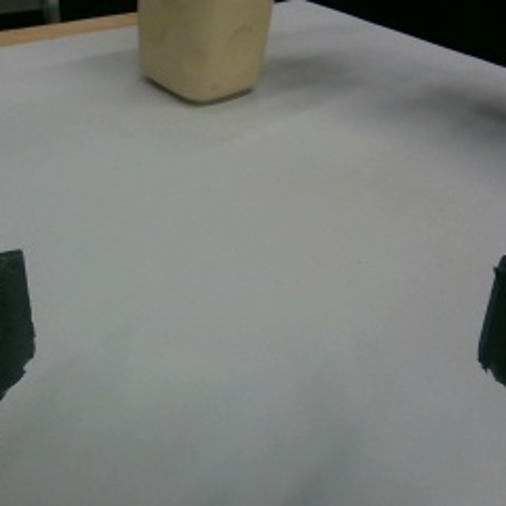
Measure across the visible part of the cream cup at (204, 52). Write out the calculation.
Actual size ≈ 9.8 cm
Endpoints: (140, 52), (264, 52)
Size in the image = 264 - 140 = 124 px
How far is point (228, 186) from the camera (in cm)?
27.9
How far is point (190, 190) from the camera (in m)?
0.272
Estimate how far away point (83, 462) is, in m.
0.150
